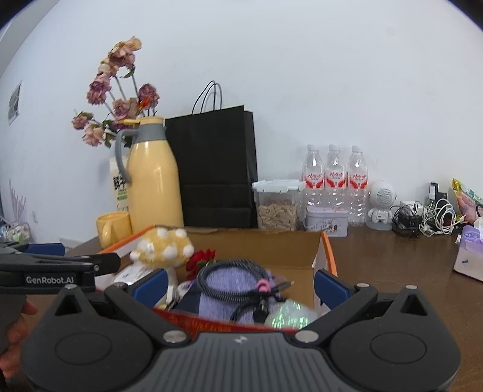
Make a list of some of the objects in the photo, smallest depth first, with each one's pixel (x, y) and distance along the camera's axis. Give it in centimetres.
black coiled cable: [259, 273]; 28.5 cm
yellow mushroom plush toy: [165, 248]; 28.5 cm
red artificial flower: [199, 259]; 33.3 cm
cardboard box: [296, 257]; 37.5 cm
yellow mug: [113, 227]; 47.7 cm
yellow thermos jug: [150, 175]; 48.2 cm
clear plastic food container: [277, 201]; 53.6 cm
plastic water bottle: [357, 174]; 54.2 cm
plastic water bottle: [335, 182]; 56.2 cm
black paper bag: [214, 151]; 56.9 cm
plastic water bottle: [313, 172]; 58.1 cm

